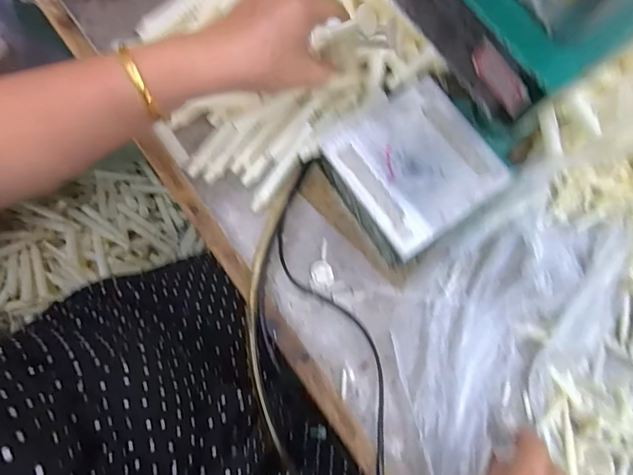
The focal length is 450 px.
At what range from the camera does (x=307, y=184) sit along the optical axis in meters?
0.427

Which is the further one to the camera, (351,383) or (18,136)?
(351,383)

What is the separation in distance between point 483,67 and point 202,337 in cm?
37.8

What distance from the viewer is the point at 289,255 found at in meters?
0.413

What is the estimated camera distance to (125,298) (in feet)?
1.514

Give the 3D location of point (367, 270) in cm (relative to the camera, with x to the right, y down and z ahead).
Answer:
(4.6, 3.0, 41.1)

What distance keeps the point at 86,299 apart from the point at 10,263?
39.7 centimetres

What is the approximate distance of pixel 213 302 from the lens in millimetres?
491

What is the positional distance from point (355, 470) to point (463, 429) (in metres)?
0.142

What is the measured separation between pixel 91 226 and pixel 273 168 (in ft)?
1.652

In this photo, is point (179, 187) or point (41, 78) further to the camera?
point (179, 187)

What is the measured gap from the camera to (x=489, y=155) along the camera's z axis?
389 millimetres

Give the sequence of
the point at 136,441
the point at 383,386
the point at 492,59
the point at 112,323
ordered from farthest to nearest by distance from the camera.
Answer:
the point at 112,323, the point at 383,386, the point at 136,441, the point at 492,59

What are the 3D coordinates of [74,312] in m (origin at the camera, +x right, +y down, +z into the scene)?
(-0.238, 0.074, 0.444)

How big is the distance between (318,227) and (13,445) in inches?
11.30

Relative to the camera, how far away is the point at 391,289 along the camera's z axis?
406 mm

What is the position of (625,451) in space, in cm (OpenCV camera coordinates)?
(24.8, 17.2, 36.3)

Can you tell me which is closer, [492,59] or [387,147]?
[492,59]

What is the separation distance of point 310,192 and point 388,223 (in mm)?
92

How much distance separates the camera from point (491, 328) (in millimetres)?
380

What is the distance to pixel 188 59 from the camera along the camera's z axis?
30.5cm

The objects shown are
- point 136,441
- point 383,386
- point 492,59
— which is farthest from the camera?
point 383,386

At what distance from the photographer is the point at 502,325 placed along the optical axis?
0.380m
